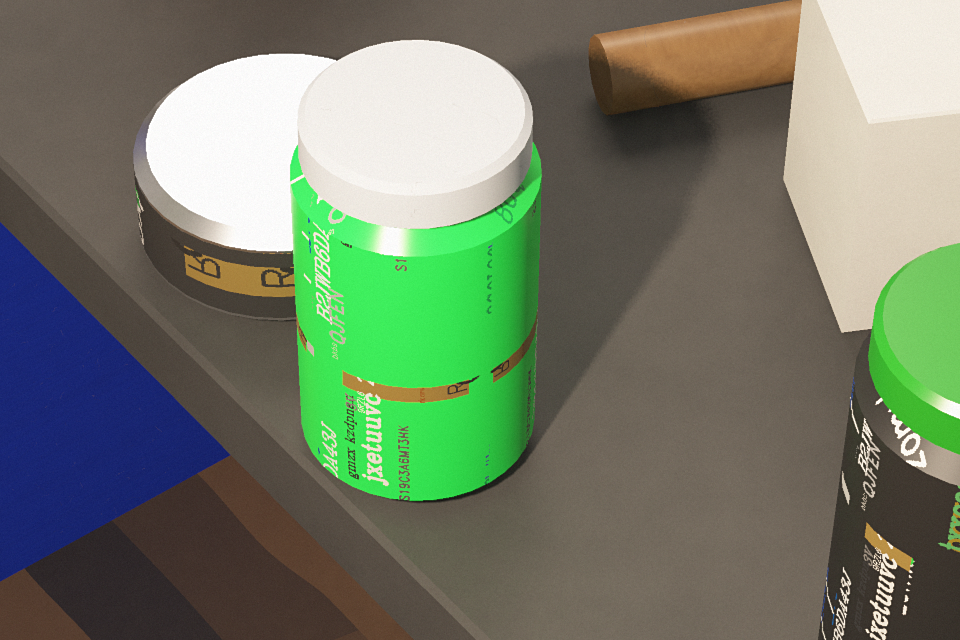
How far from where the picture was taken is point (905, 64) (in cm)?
82.0

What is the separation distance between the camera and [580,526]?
2.645 ft

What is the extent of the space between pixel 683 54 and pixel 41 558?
881 millimetres

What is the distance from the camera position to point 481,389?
78.2 centimetres

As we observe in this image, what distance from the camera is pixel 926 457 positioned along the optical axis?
0.676 metres

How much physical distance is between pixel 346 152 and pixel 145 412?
0.971 meters

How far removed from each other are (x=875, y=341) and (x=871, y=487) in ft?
0.122

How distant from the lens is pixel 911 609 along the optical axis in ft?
2.320

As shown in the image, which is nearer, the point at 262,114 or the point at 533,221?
the point at 533,221

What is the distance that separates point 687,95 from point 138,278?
0.584 feet

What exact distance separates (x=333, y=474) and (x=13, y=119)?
0.184 m

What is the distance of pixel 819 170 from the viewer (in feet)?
2.824

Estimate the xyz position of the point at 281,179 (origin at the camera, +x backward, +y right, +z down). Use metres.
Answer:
(-0.852, -0.056, -0.040)

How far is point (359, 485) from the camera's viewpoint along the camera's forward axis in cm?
80.6

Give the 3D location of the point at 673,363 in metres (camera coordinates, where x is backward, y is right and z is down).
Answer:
(-0.850, 0.055, 0.012)

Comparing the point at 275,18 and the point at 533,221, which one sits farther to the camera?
the point at 275,18

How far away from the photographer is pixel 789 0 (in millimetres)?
967

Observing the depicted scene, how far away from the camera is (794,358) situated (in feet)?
2.795

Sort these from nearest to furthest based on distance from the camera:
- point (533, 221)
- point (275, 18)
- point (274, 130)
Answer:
point (533, 221) → point (274, 130) → point (275, 18)

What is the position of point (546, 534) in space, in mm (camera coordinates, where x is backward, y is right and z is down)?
(-804, 18, 57)

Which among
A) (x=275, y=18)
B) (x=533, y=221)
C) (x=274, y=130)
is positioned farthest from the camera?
(x=275, y=18)

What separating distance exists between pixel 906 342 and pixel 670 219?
0.730 ft

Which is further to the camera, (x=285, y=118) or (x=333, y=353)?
(x=285, y=118)
